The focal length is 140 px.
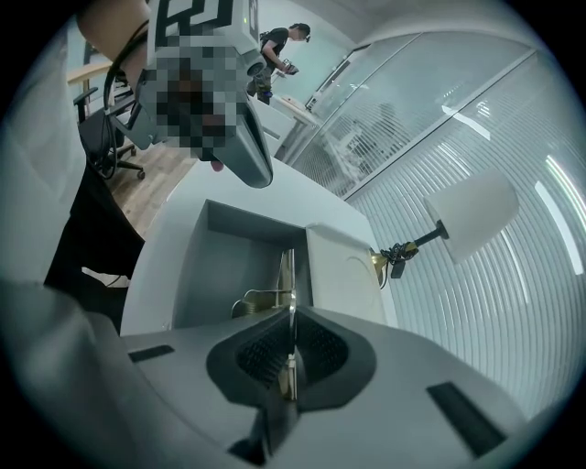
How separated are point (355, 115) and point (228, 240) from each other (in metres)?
1.30

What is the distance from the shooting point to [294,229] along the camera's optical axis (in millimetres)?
175

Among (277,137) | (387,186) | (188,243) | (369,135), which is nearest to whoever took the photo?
(188,243)

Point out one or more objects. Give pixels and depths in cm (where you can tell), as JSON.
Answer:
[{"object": "thin metal strip", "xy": [293, 322]}, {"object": "open grey box", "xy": [214, 266], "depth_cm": 14.9}]

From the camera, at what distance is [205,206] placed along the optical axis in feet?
0.40

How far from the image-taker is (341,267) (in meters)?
0.17

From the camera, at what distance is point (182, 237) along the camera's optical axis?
0.14 m

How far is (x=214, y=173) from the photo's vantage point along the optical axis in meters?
0.22

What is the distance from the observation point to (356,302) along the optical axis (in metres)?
0.16

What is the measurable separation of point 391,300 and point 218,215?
1.755ft

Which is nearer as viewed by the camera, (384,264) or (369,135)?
(384,264)

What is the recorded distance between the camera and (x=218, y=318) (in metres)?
0.13

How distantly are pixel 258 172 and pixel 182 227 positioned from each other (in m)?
0.12

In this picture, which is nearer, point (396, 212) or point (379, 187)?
point (396, 212)

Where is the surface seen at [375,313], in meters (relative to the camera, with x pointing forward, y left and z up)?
(0.166, -0.119, -0.116)

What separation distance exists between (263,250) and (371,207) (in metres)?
0.59

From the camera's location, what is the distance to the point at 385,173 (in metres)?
0.55

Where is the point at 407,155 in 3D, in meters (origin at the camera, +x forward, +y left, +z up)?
(0.458, -0.504, 0.348)
